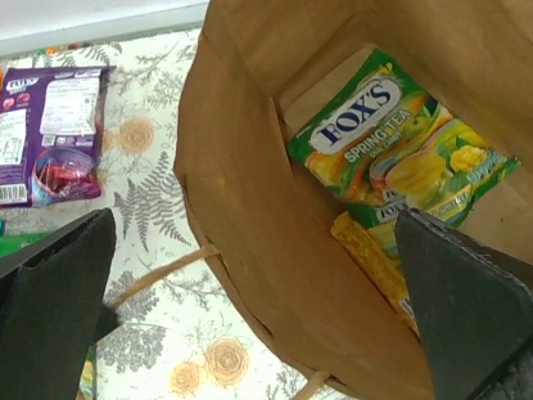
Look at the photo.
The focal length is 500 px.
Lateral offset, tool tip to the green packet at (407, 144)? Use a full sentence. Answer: I need to move sideways to line up with the green packet at (407, 144), and the move is 13.1 centimeters to the right.
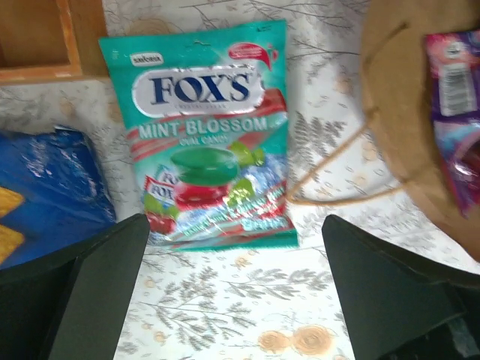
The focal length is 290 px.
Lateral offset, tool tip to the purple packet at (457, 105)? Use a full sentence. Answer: I need to move sideways to line up with the purple packet at (457, 105), and the move is 15.8 centimeters to the right.
